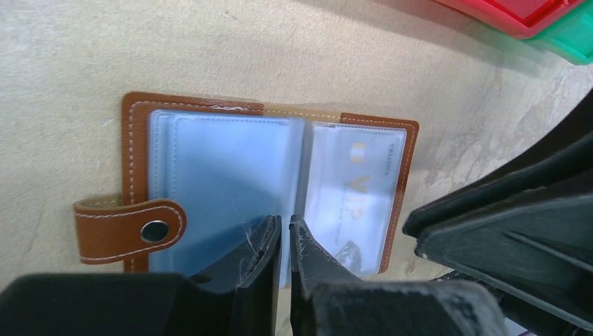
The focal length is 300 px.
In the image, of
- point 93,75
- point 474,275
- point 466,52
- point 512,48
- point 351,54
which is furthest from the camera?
point 512,48

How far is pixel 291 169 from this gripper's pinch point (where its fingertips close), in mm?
26

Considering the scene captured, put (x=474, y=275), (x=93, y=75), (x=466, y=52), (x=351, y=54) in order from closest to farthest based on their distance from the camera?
(x=93, y=75)
(x=474, y=275)
(x=351, y=54)
(x=466, y=52)

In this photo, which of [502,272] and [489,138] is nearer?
[502,272]

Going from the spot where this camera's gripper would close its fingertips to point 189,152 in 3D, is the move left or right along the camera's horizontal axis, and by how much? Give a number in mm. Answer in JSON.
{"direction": "left", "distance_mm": 39}

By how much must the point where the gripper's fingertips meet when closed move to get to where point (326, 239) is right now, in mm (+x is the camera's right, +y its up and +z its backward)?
(22, -14, -23)

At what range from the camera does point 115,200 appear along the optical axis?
4.67 inches

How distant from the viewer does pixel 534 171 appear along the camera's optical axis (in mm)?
134

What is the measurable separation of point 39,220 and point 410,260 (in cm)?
24.4

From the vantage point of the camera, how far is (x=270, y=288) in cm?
10.7

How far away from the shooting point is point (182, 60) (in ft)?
0.39

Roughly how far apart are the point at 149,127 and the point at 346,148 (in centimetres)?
9.6

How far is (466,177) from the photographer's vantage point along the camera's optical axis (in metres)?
0.27

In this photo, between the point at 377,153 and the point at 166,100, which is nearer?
the point at 166,100

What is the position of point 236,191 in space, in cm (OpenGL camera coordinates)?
(-3.0, -0.9, -13.8)

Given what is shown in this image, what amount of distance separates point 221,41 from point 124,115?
4.8cm

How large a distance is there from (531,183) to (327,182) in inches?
3.72

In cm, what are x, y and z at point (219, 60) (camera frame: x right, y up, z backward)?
(-3.5, 4.7, -12.6)

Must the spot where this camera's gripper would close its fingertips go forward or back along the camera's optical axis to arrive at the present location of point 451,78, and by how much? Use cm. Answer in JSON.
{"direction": "forward", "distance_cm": 6.9}

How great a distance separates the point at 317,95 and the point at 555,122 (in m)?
0.35

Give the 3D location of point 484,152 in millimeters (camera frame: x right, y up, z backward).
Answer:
(169, 17, -274)

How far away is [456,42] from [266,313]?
21.4cm

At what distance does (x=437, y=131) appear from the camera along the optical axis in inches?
8.86

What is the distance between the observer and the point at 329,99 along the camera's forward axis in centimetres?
16.3

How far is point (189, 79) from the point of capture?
0.12 metres

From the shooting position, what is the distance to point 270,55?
138 mm

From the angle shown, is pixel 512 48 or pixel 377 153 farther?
pixel 512 48
